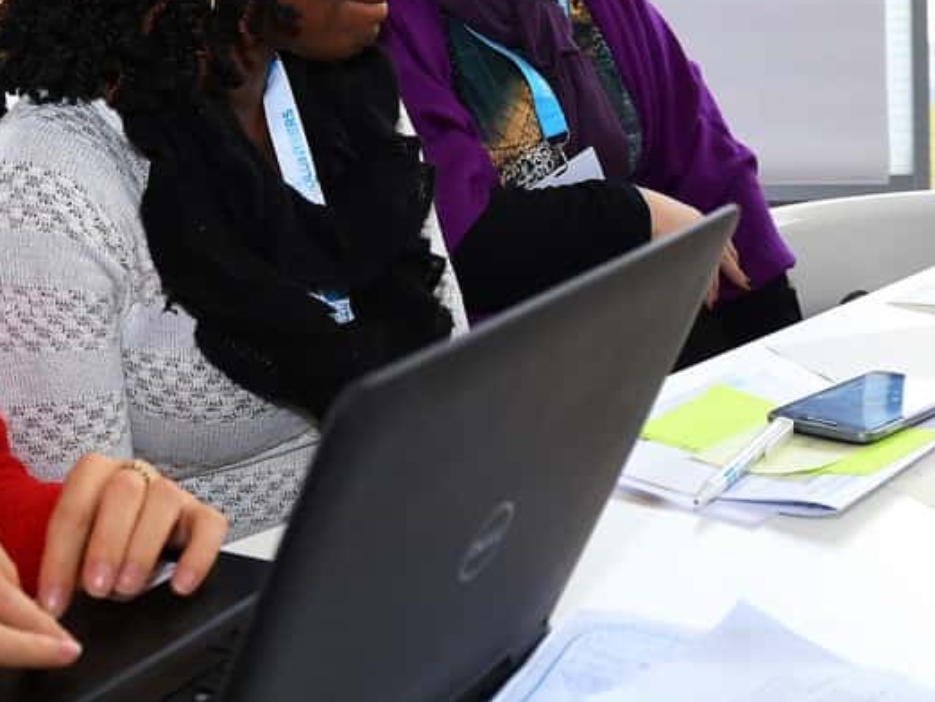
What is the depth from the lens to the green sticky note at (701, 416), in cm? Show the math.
Edges: (645, 440), (770, 400)
True span across the line of sight ≈ 11.0 cm
Span in pixels = √((770 − 645)² + (440 − 400)²) = 131 px
Focal length ≈ 1710 px
Depth = focal length × true span ÷ span in pixels = 1710 × 11.0 ÷ 131 = 143.6 cm
